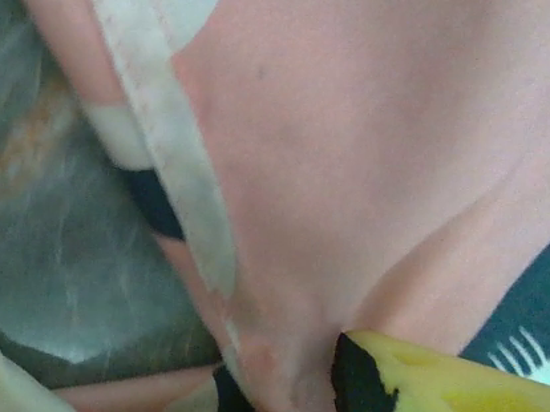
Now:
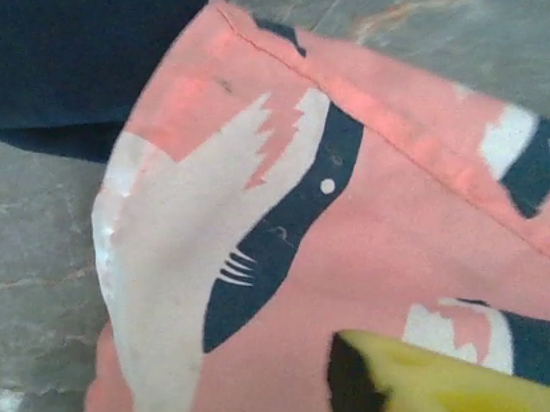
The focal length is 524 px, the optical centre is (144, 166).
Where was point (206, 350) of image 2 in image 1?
out of view
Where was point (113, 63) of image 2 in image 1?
out of view
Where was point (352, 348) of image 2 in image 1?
on the gripper
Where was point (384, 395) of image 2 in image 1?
on the gripper
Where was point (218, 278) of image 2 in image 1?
out of view
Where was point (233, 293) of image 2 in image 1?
out of view
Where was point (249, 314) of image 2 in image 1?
out of view
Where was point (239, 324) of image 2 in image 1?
out of view
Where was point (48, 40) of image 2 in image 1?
out of view
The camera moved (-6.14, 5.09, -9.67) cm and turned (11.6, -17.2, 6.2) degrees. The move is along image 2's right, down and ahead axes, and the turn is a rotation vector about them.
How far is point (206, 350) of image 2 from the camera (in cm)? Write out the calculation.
Same point in image 1: out of view, so can't triangulate
Depth by eye: about 18.7 cm
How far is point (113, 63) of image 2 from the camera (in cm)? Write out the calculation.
Same point in image 1: out of view, so can't triangulate
Depth by eye: about 15.5 cm
